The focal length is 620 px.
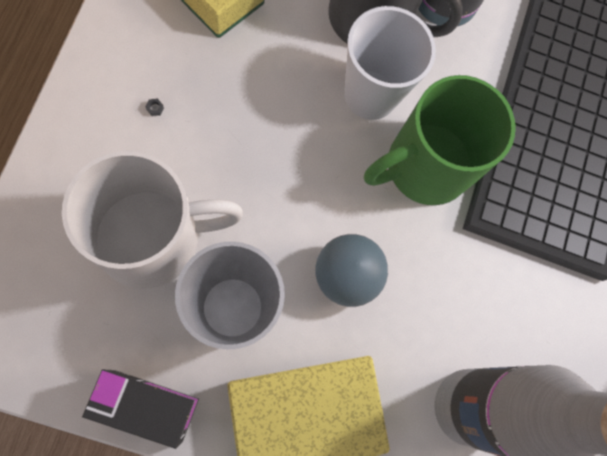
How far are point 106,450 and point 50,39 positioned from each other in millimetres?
806

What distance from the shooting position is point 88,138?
1.691 ft

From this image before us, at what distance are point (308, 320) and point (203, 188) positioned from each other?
0.14 meters

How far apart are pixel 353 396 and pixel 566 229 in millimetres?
234

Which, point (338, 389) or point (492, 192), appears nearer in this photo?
point (338, 389)

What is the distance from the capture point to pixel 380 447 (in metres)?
0.45

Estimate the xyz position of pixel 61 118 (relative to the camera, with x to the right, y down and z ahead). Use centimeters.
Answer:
(-19.8, -8.9, 51.7)

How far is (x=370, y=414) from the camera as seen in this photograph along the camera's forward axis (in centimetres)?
45.1

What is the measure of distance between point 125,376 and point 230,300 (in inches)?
3.92

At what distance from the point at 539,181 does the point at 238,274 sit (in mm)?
268

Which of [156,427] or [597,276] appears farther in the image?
[597,276]

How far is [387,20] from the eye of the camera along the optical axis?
486mm

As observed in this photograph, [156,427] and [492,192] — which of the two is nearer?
[156,427]

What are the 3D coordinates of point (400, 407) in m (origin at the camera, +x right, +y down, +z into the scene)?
(0.077, 0.142, 0.487)

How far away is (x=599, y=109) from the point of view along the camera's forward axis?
548 millimetres

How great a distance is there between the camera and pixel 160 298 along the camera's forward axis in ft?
1.61

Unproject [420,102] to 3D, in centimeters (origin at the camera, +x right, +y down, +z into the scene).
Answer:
(8.6, -9.1, 45.0)

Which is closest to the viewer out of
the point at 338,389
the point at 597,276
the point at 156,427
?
the point at 156,427

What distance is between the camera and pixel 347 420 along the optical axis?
0.45m

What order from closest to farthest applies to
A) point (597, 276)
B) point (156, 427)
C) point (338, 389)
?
point (156, 427), point (338, 389), point (597, 276)

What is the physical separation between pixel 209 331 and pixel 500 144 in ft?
0.85

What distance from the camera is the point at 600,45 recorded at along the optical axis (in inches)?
22.17

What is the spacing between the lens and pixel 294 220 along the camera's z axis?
51.5cm
